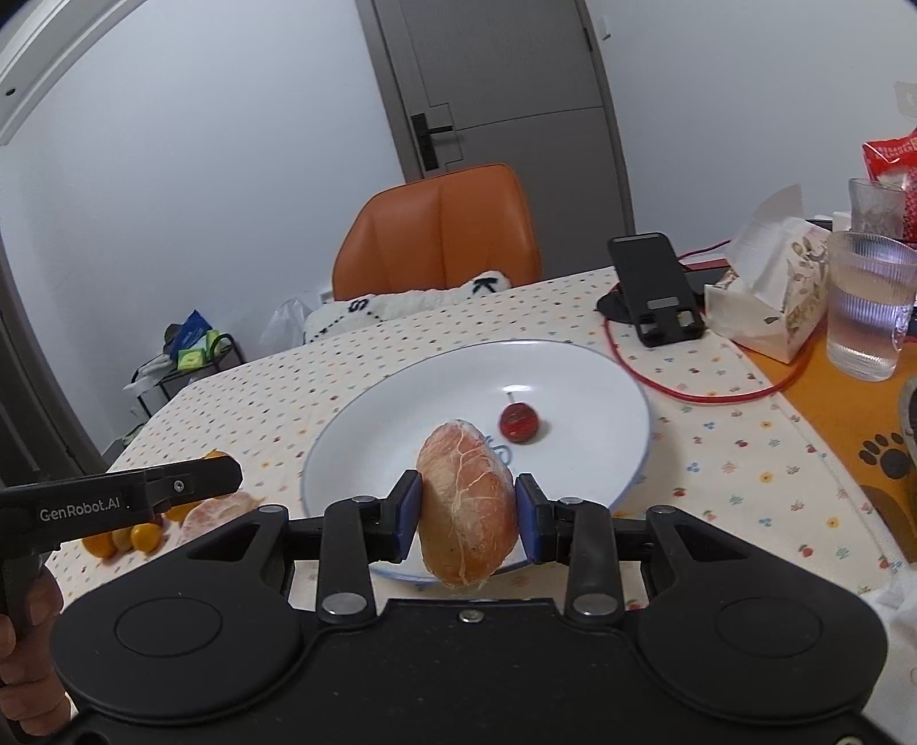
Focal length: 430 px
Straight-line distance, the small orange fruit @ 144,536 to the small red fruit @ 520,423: 12.1 inches.
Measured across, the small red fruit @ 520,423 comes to 1.0 inches.
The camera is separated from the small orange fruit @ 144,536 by 9.8 inches.
